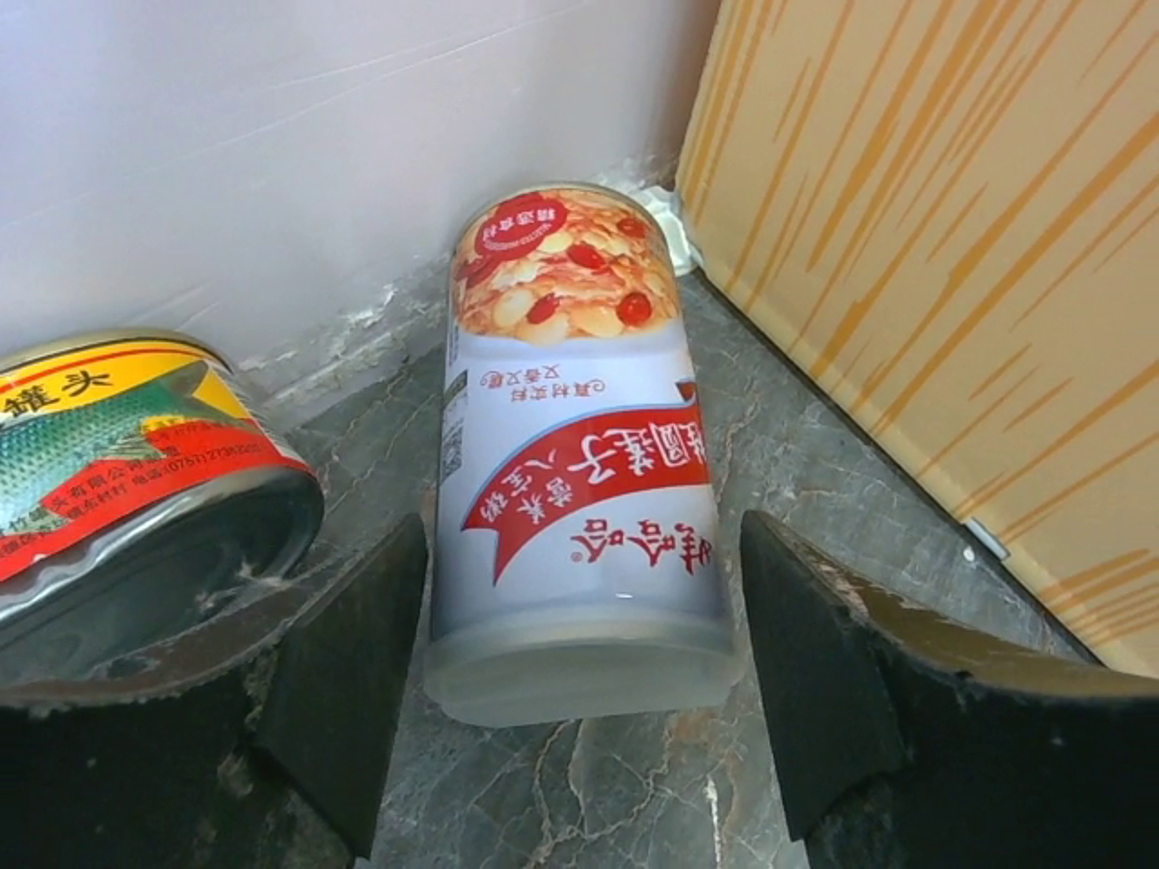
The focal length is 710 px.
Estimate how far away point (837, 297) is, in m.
0.212
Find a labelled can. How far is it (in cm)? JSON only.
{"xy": [582, 598], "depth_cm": 11.5}
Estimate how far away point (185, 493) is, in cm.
12.7
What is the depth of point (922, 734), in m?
0.067
